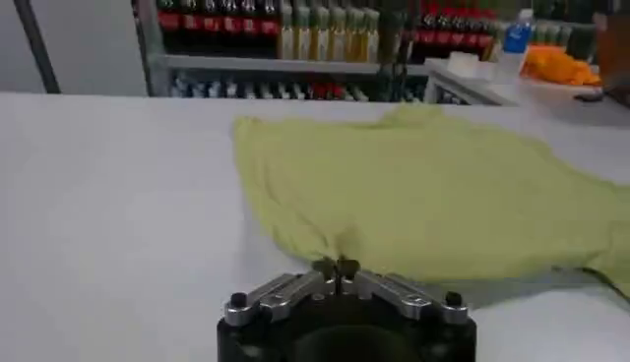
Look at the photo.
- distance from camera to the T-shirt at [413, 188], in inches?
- 15.9 in
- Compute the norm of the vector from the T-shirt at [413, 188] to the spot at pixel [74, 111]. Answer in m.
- 0.567 m
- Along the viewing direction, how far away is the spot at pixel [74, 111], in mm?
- 548 mm
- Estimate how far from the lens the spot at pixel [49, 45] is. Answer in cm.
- 162.3 cm
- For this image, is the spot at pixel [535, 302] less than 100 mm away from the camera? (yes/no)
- no
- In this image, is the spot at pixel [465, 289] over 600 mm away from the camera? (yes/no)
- no
